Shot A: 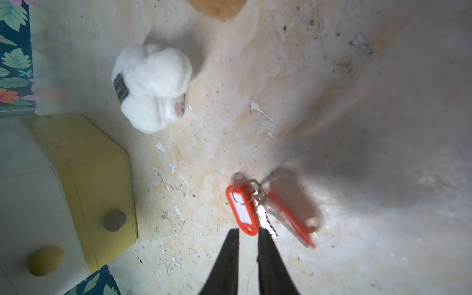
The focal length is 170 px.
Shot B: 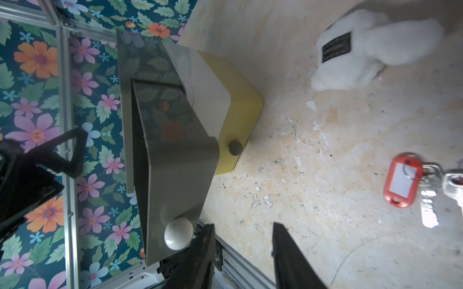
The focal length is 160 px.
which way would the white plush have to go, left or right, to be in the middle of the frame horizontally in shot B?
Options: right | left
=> left
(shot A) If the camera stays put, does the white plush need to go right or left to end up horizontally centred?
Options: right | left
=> right
